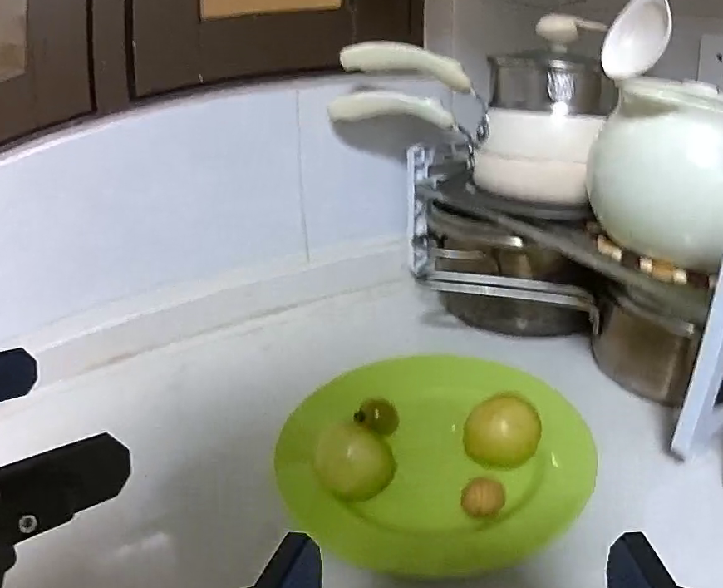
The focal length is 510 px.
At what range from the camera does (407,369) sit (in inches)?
16.68

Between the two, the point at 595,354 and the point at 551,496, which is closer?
the point at 551,496

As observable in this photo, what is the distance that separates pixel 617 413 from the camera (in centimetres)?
37.1

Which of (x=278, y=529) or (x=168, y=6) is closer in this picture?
(x=278, y=529)

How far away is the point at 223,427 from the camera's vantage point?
0.40 m

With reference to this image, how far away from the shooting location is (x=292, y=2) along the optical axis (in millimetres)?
551

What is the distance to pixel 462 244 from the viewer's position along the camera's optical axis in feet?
1.58

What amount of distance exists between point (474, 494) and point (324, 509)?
3.63 inches

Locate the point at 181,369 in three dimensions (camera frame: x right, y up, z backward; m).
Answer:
(-0.183, -0.068, -0.493)

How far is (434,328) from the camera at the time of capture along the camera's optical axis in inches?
20.56

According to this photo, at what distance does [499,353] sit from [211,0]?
512 mm

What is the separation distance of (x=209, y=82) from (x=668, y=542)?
613 mm

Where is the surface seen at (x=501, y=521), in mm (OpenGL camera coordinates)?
(81, -134, -275)

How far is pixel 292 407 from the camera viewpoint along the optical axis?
41.9 centimetres

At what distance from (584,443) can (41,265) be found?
1.770ft

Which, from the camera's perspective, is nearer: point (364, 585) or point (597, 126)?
point (364, 585)

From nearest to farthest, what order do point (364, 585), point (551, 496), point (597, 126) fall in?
point (364, 585), point (551, 496), point (597, 126)

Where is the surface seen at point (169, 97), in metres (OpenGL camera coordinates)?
(-0.222, 0.227, -0.525)

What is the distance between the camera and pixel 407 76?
56.9 cm

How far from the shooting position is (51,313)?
19.40 inches

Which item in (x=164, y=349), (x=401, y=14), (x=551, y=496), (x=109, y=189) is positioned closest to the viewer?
(x=551, y=496)

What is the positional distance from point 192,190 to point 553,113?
359 mm

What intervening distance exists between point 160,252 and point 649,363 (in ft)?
1.60
